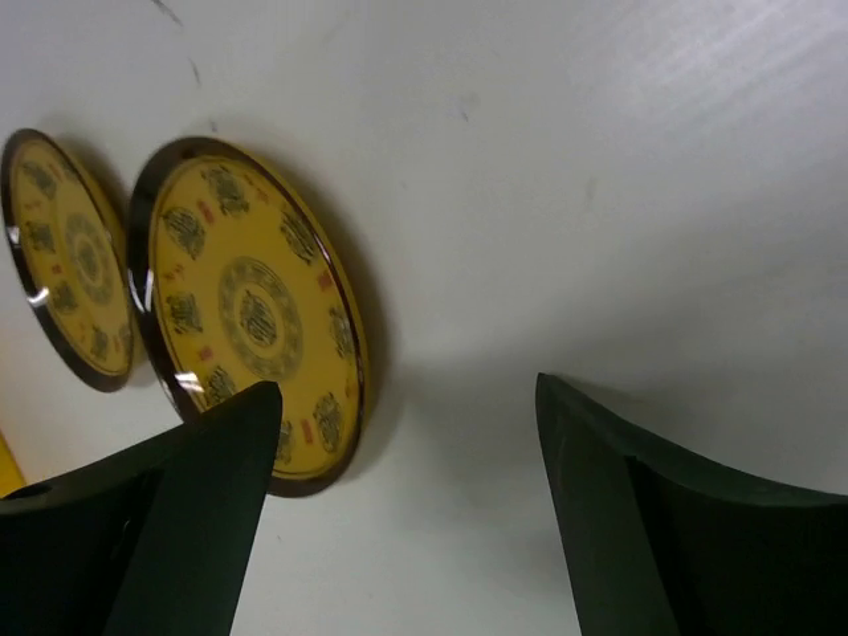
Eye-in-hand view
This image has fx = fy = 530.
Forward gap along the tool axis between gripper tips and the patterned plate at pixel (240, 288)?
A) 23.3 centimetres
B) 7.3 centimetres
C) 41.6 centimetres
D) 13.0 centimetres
B
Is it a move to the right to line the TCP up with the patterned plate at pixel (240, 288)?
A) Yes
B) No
B
